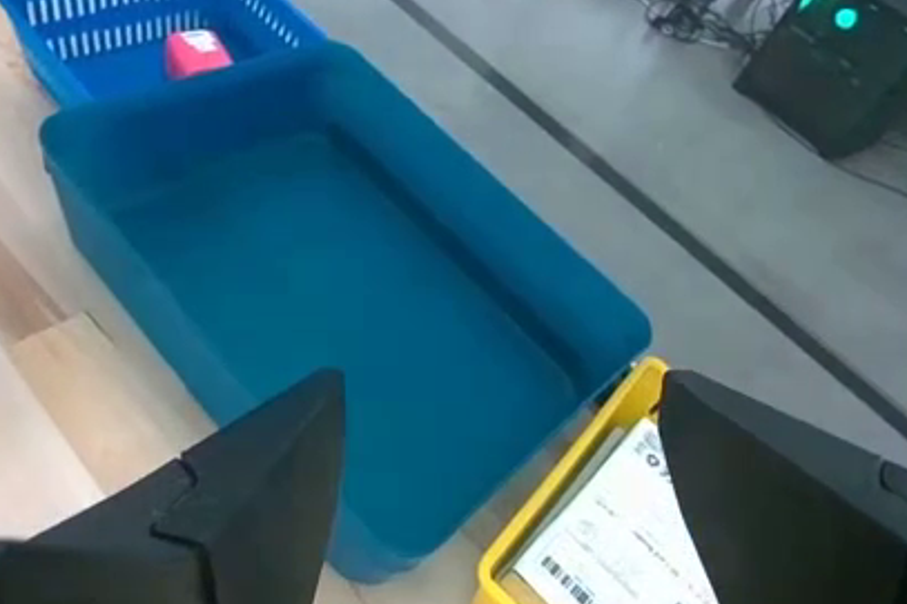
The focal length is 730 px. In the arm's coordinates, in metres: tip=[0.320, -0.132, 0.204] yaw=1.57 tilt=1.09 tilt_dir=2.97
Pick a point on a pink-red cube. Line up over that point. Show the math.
Pink-red cube: pixel (192, 54)
Where the gripper would land: below the image
Offset right in the image ≈ -0.103 m
Offset up in the image ≈ 0.317 m
Image right, in the arm's axes = (cos(yaw), sin(yaw)) = (cos(1.57), sin(1.57)) = (0.001, 1.000)
Image up, in the arm's axes = (-sin(yaw), cos(yaw)) = (-1.000, 0.001)
Move = offset right × image right + offset up × image up = -0.103 × (0.001, 1.000) + 0.317 × (-1.000, 0.001) = (-0.317, -0.103) m
New position = tip + move = (0.320, -0.132) + (-0.317, -0.103) = (0.003, -0.235) m
Distance to move = √((-0.317)² + (-0.103)²) = 0.333 m
Lined up before moving (within 0.02 m)? 0.333 ≥ 0.02, so no
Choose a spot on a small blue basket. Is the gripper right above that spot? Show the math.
Small blue basket: pixel (134, 18)
Where the gripper would land: below the image
Offset right in the image ≈ -0.145 m
Offset up in the image ≈ 0.351 m
Image right, in the arm's axes = (cos(yaw), sin(yaw)) = (cos(1.57), sin(1.57)) = (0.001, 1.000)
Image up, in the arm's axes = (-sin(yaw), cos(yaw)) = (-1.000, 0.001)
Move = offset right × image right + offset up × image up = -0.145 × (0.001, 1.000) + 0.351 × (-1.000, 0.001) = (-0.351, -0.145) m
New position = tip + move = (0.320, -0.132) + (-0.351, -0.145) = (-0.031, -0.277) m
Distance to move = √((-0.351)² + (-0.145)²) = 0.380 m
Lined up (within 0.02 m)? 0.380 ≥ 0.02, so no
